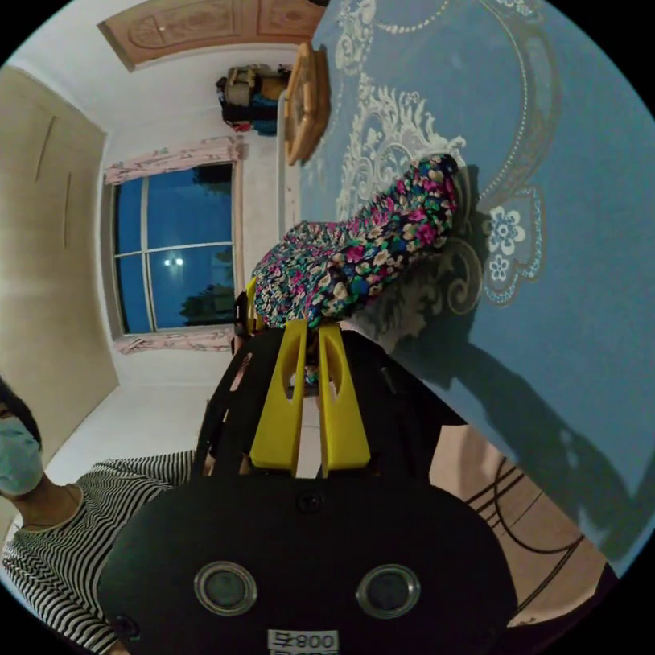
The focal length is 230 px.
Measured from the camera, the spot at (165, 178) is 3.460 m away.
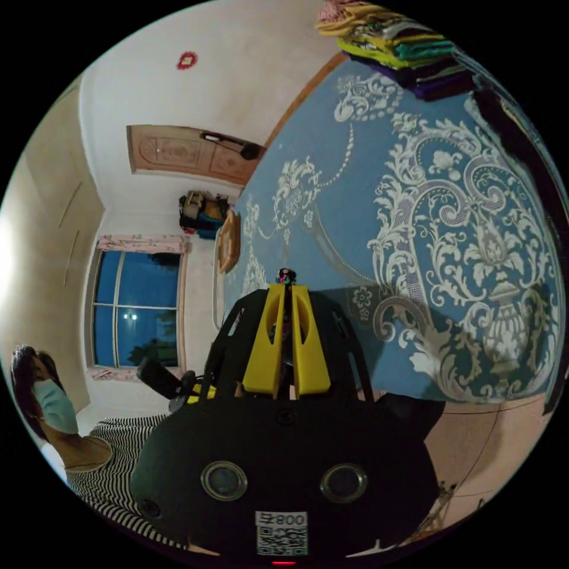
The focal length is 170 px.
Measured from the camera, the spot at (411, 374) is 0.285 m away.
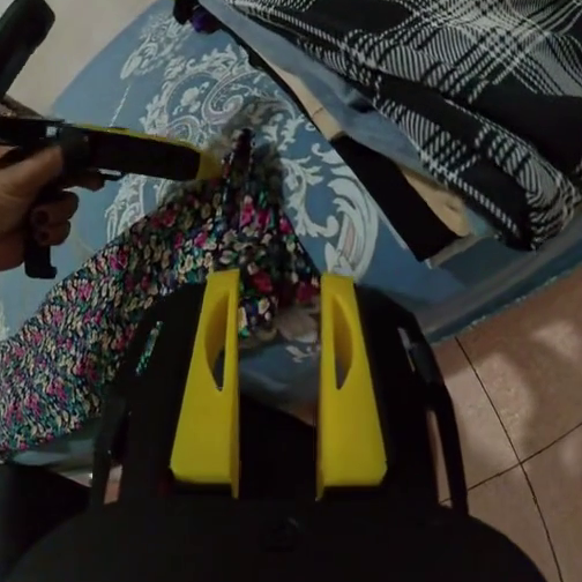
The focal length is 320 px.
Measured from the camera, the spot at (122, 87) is 0.904 m away.
